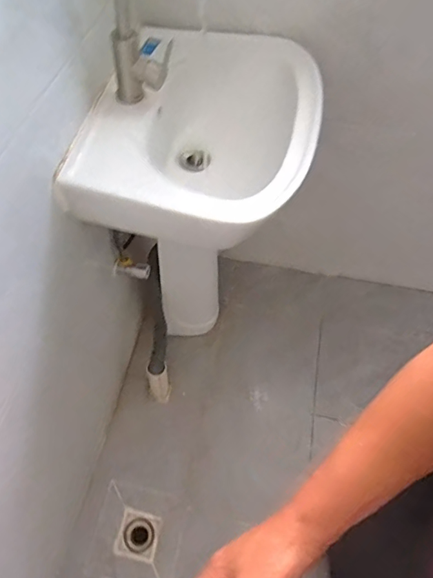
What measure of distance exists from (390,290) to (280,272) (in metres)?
0.370

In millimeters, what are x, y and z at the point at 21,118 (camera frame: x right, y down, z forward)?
(-269, -235, 609)

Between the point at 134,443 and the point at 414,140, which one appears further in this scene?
the point at 134,443

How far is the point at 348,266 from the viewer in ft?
5.106

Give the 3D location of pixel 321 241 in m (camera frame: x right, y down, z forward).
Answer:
(0.333, -0.152, 1.484)

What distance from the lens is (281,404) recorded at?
1425 mm

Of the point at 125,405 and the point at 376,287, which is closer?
the point at 125,405

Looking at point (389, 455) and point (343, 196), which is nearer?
point (389, 455)

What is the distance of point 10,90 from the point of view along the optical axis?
1.894 ft

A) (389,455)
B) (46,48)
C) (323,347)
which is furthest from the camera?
(323,347)

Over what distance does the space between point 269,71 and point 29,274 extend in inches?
26.53

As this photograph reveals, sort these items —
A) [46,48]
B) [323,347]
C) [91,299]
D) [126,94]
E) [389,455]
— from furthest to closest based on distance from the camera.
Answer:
1. [323,347]
2. [91,299]
3. [126,94]
4. [46,48]
5. [389,455]

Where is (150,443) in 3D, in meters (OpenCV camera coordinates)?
(-0.182, 0.421, 1.280)

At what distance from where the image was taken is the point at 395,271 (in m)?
1.536

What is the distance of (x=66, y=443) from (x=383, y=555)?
75.5 centimetres

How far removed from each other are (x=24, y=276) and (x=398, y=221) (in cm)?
112.4

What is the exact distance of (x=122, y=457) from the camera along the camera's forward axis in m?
1.248

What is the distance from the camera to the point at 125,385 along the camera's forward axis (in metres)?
1.324

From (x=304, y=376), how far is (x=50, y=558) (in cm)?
84.2

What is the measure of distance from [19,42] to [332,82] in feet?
2.413

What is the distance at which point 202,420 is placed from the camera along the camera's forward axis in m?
1.324

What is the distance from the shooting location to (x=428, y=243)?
4.698ft

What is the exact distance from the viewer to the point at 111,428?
1271mm
